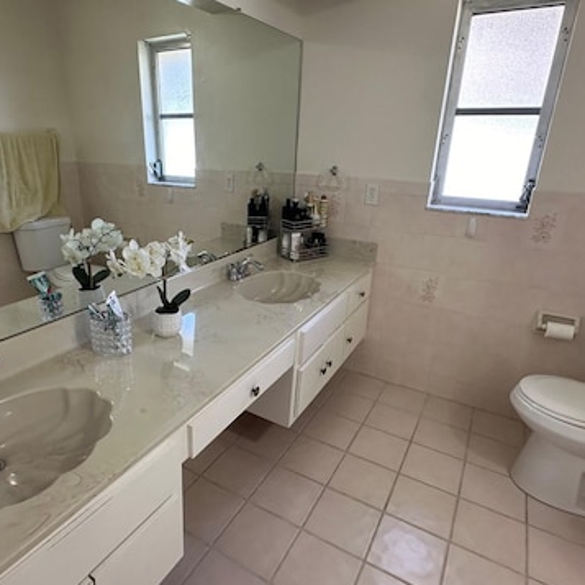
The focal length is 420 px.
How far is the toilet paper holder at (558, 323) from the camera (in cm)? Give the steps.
Opposite edges: (536, 322), (578, 329)
Real size: about 20.4 cm
Size in pixels = sqrt((578 - 536)^2 + (329 - 322)^2) = 43 px
Depth = focal length * real size / size in pixels = 420 * 20.4 / 43 = 199.3 cm
